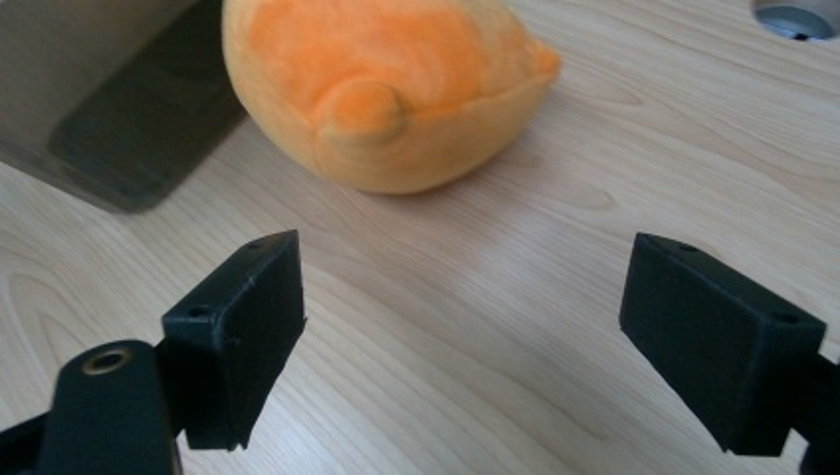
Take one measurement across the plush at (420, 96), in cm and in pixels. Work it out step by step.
True size ≈ 12.8 cm
Endpoints: (238, 96), (543, 96)
Size in the image = 543 − 238 = 305 px
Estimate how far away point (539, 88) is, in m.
0.183
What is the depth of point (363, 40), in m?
0.149
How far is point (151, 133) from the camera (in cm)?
27.8
